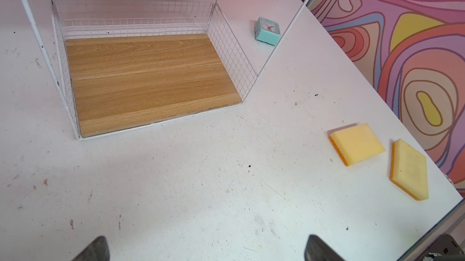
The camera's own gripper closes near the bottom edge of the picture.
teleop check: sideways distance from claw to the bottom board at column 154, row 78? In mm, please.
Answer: left: 92 mm
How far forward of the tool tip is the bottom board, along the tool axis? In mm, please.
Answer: about 334 mm
